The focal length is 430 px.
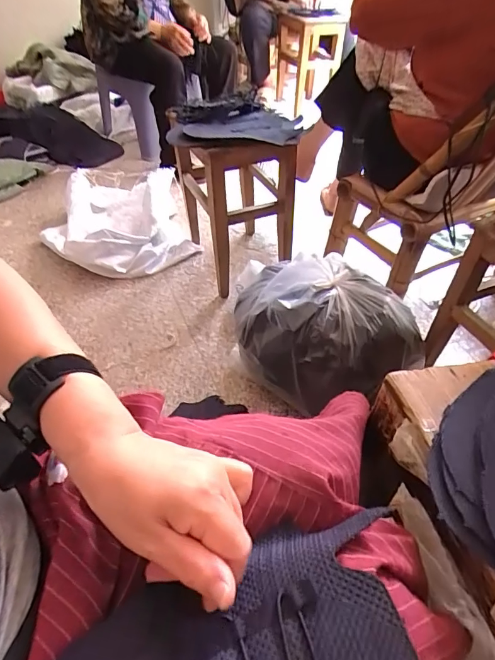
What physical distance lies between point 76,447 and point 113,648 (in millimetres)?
124

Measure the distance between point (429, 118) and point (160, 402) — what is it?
87.5 cm

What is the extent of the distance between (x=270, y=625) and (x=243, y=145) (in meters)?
0.865

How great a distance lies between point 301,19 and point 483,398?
189.5 centimetres

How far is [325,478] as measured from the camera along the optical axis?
0.338 m

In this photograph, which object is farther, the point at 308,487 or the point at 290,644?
the point at 308,487

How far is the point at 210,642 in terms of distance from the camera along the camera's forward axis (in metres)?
0.261

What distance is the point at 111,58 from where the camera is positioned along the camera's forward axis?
1354mm

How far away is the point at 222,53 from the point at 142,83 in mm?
276

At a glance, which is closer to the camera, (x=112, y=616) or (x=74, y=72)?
(x=112, y=616)

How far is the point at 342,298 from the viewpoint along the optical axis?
2.614 ft

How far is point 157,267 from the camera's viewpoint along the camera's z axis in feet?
4.027

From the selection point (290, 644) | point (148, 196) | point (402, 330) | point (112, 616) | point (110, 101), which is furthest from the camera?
point (110, 101)

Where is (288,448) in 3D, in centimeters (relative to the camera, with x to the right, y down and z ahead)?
(3.4, 10.0, 36.2)

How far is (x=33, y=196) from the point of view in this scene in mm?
1512

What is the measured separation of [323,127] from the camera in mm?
1261

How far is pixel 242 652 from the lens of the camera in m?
0.253

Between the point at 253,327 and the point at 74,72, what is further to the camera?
the point at 74,72

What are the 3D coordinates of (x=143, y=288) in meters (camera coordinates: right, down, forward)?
(-0.298, -0.118, 1.225)

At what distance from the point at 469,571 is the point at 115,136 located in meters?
1.921

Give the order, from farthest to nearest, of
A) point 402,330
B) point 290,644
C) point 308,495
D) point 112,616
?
1. point 402,330
2. point 308,495
3. point 112,616
4. point 290,644

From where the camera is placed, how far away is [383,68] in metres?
1.105

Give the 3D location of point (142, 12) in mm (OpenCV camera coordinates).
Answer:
(-321, -966, 1307)
